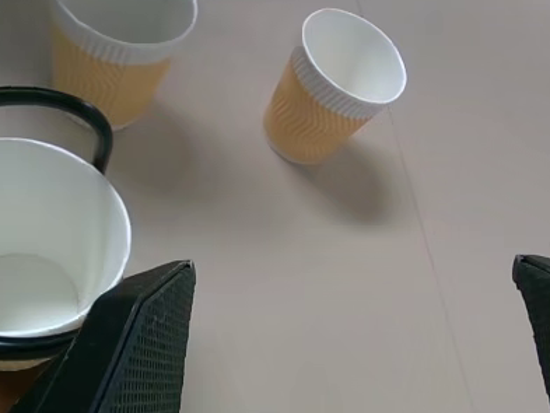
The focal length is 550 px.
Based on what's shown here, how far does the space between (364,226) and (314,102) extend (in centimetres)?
9.8

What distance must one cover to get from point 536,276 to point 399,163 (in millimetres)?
339

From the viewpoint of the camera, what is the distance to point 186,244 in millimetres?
313

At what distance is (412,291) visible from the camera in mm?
370

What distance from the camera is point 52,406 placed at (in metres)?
0.064

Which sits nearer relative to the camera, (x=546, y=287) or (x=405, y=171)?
(x=546, y=287)

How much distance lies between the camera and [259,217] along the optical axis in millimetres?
346

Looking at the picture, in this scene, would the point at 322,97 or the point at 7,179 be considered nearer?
the point at 7,179

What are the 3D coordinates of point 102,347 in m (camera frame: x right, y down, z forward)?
(-0.022, 0.018, 0.071)

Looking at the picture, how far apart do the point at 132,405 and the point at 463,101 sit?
49.0 cm

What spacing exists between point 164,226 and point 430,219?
0.671ft

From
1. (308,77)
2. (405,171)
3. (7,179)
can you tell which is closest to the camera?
(7,179)

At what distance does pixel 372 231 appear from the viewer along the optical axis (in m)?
0.382

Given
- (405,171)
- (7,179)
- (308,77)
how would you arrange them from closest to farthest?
(7,179) < (308,77) < (405,171)

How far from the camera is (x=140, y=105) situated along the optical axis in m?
0.315

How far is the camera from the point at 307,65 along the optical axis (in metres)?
0.311

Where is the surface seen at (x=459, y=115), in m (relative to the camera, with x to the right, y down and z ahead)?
(0.167, -0.082, 0.492)

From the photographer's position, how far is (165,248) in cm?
30.6

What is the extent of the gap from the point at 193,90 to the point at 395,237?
172 millimetres

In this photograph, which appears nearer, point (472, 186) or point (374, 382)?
point (374, 382)

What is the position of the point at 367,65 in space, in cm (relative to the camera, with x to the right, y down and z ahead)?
(6.0, -9.1, 35.4)

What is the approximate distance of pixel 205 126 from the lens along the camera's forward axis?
14.26 inches
